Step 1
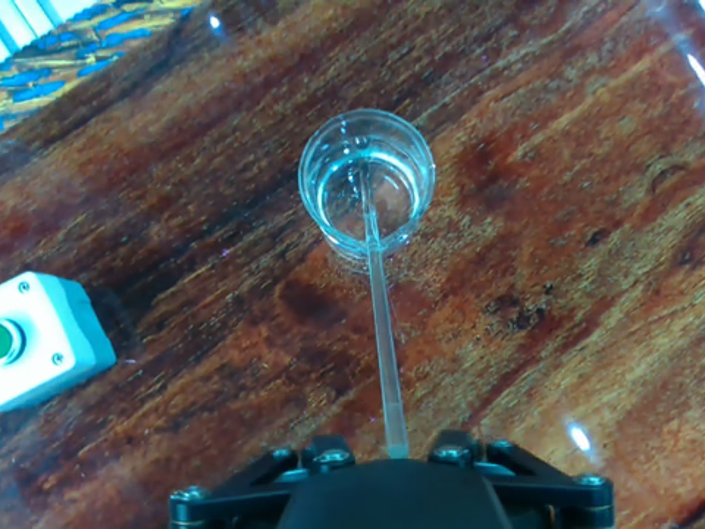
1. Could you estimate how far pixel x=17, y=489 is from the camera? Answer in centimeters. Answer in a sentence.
In this image, the depth of pixel x=17, y=489 is roughly 50.8 cm.
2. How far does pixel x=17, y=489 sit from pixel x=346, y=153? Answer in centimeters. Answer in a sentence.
Measured point to point, pixel x=346, y=153 and pixel x=17, y=489 are 34.7 cm apart.
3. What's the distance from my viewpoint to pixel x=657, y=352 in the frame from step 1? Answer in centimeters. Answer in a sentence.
The depth of pixel x=657, y=352 in the frame from step 1 is 50.4 cm.
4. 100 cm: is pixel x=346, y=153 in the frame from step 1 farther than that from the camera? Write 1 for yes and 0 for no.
0
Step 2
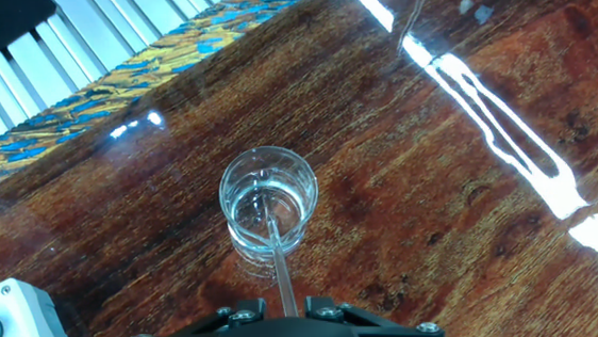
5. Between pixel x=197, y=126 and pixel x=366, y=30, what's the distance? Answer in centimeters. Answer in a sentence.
Measured in 3D, the distance from pixel x=197, y=126 to pixel x=366, y=30 is 25.2 cm.
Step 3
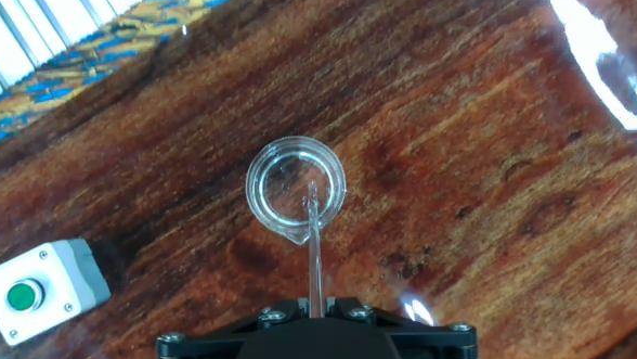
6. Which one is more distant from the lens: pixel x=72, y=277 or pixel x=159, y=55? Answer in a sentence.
As for pixel x=72, y=277 and pixel x=159, y=55, the farther away is pixel x=159, y=55.
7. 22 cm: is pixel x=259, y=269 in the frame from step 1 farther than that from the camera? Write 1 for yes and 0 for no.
1
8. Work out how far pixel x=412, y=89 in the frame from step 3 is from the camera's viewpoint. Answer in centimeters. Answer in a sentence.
The depth of pixel x=412, y=89 in the frame from step 3 is 53.7 cm.
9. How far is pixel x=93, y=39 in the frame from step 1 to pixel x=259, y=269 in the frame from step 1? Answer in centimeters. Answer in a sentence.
The distance separating pixel x=93, y=39 in the frame from step 1 and pixel x=259, y=269 in the frame from step 1 is roughly 22.8 cm.
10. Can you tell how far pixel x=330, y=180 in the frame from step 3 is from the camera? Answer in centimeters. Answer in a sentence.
The z-distance from the camera to pixel x=330, y=180 in the frame from step 3 is 50.0 cm.
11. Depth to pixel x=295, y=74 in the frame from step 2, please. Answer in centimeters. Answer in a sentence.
The depth of pixel x=295, y=74 in the frame from step 2 is 59.4 cm.
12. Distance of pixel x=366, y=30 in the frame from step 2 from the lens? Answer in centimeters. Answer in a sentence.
The camera sees pixel x=366, y=30 in the frame from step 2 at a depth of 62.8 cm.
